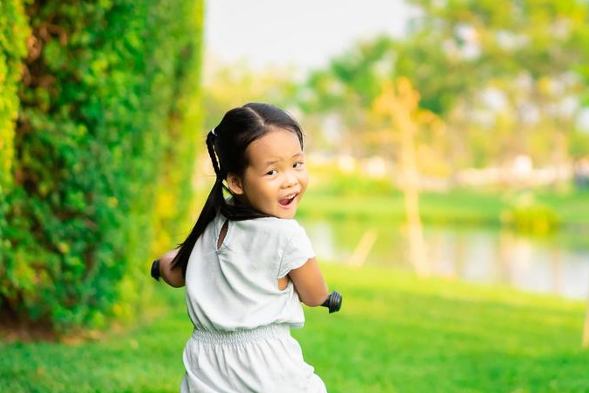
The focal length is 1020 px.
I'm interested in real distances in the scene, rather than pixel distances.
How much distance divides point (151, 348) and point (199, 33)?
401 centimetres

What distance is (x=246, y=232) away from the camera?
3217mm

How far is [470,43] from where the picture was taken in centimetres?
5082

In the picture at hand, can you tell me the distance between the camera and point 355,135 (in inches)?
2874

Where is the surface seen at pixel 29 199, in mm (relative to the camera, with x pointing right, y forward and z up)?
(-1882, 7490, -17)

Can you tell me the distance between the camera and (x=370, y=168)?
67.8 metres

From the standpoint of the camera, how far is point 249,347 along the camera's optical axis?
3.15m

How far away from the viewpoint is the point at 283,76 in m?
78.2

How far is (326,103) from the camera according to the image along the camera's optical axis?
243 feet

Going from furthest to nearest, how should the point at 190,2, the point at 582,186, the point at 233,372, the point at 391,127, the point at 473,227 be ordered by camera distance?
the point at 391,127 > the point at 582,186 > the point at 473,227 > the point at 190,2 > the point at 233,372

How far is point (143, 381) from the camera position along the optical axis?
6671 millimetres

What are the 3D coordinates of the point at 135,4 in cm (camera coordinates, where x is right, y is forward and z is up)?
(-117, 765, 142)

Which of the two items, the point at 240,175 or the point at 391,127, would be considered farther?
the point at 391,127

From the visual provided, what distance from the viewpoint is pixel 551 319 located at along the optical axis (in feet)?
34.6

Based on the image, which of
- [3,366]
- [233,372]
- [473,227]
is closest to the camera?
[233,372]

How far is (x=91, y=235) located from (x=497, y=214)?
31526 millimetres

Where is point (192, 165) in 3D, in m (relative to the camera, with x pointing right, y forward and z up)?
(-1.05, 10.65, 0.32)

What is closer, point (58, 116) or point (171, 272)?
point (171, 272)

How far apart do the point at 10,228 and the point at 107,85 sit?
1216 millimetres

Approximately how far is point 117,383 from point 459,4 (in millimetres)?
44657

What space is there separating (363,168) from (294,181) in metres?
63.6

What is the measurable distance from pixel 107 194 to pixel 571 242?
20959 millimetres
